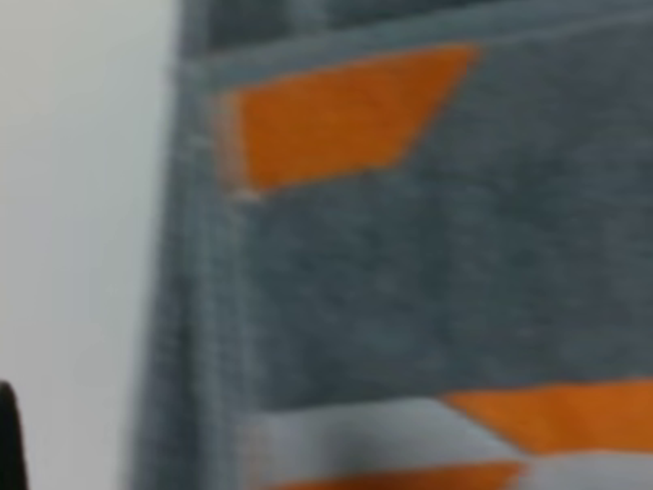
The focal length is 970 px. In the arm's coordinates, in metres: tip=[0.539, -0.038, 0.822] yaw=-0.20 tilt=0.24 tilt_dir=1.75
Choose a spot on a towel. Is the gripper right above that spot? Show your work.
Towel: at (527, 210)
Spot straight below the gripper: (419, 272)
Offset right in the image ≈ 0.022 m
Offset up in the image ≈ 0.014 m
Image right, in the arm's axes = (cos(yaw), sin(yaw)) = (cos(-0.20), sin(-0.20)) = (0.980, -0.199)
Image up, in the arm's axes = (-sin(yaw), cos(yaw)) = (0.199, 0.980)
Move = offset right × image right + offset up × image up = 0.022 × (0.980, -0.199) + 0.014 × (0.199, 0.980) = (0.024, 0.009) m
Target = tip + move = (0.539, -0.038) + (0.024, 0.009) = (0.563, -0.029) m
Length of the move = √(0.024² + 0.009²) = 0.026 m
Lined up (within 0.02 m)? 0.026 ≥ 0.02, so no
